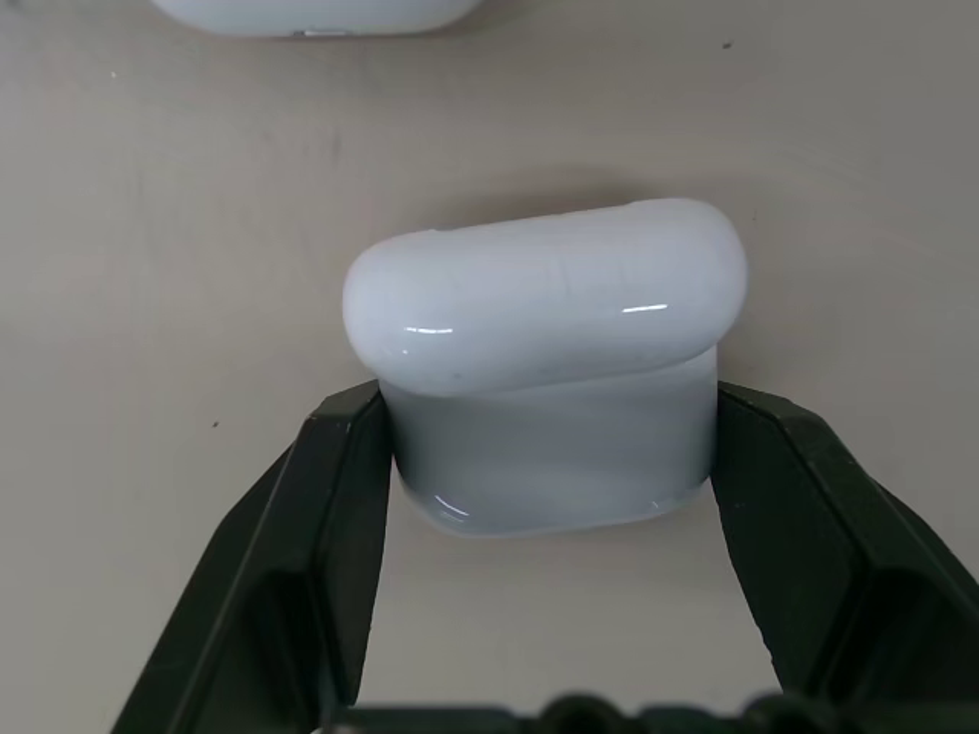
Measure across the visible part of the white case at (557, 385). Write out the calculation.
Real size ~ 4.6 cm
Edge pixels: (535, 219), (577, 528)
Size in the image = sqrt((577 - 535)**2 + (528 - 219)**2) = 312 px
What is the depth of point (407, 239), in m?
0.08
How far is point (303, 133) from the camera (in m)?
0.09
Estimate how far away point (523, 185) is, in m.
0.09
